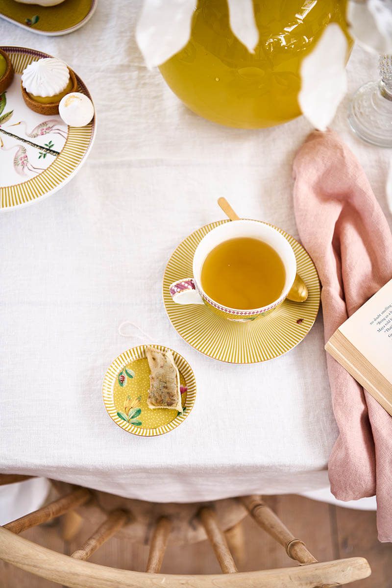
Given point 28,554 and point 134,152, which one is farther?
point 134,152

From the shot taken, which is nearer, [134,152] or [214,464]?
[214,464]

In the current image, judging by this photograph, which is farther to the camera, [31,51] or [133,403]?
[31,51]

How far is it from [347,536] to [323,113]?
3.85ft

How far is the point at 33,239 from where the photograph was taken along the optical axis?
2.00ft

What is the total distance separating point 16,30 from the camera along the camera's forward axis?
711 mm

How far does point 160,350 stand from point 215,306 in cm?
9

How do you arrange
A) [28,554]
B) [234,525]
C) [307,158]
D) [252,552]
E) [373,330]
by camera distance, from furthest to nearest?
[252,552], [234,525], [307,158], [373,330], [28,554]

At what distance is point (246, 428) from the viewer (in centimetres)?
52

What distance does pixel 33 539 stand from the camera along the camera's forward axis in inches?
44.7

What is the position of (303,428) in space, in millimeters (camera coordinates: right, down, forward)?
(116, 146, 523)

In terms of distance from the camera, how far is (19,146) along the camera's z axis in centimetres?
59

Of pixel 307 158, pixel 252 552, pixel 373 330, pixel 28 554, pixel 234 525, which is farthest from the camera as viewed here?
pixel 252 552

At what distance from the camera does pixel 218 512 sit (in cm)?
77

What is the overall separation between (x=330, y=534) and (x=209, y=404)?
2.77 feet

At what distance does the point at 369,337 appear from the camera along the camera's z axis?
521mm

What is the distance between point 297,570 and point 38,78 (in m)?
0.60

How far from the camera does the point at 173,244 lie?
0.61 meters

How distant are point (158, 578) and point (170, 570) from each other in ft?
2.50

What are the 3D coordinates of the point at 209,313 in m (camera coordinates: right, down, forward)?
(0.02, 0.02, 0.56)

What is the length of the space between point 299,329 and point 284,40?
0.30m

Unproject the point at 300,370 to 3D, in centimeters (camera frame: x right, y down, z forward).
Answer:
(12, 9, 54)

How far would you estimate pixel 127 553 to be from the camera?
1.14 m
